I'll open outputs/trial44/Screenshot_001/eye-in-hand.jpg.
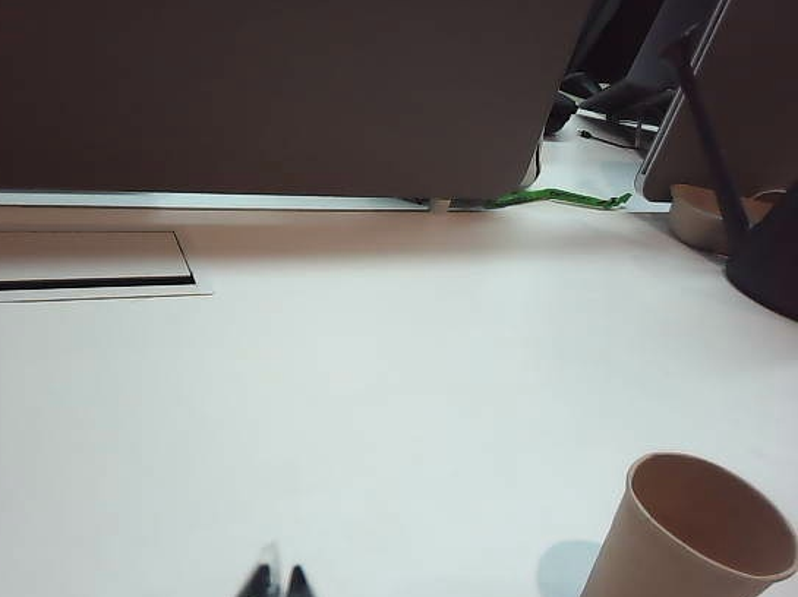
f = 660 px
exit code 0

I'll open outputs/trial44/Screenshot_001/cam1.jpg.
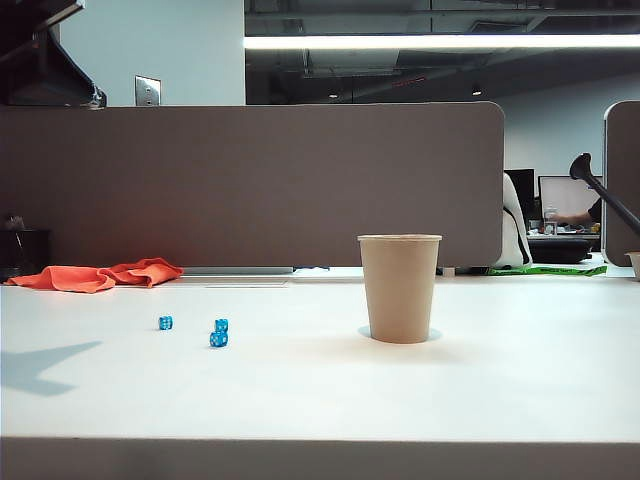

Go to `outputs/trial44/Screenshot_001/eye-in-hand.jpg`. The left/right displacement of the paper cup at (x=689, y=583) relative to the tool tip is 0.159 meters to the right.
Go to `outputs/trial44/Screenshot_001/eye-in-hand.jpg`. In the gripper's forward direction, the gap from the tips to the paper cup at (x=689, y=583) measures 0.136 meters.
